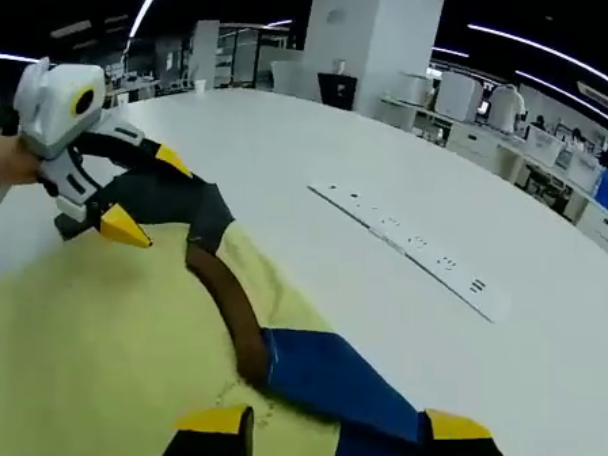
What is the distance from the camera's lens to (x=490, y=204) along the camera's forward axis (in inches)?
18.61

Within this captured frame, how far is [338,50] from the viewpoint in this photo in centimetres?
252.1

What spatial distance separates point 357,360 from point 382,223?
0.682 ft

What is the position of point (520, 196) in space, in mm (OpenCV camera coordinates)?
(547, -109, 583)

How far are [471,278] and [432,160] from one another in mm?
461

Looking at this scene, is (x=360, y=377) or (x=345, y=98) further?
(x=345, y=98)

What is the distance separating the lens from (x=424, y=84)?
210.1 centimetres

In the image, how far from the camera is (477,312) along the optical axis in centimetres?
22.2

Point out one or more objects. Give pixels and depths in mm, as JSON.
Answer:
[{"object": "white table", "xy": [535, 377], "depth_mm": 158}]

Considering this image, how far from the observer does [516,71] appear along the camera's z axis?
4.197 metres

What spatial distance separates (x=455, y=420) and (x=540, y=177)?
14.704 feet

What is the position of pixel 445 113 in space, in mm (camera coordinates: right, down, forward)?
(1098, -977, 1986)

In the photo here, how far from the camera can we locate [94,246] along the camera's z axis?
0.251m

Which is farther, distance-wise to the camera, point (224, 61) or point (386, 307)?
point (224, 61)

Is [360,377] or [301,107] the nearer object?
[360,377]

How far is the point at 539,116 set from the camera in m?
4.142

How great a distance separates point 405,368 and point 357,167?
0.390 metres

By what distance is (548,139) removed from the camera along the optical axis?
135.6 cm
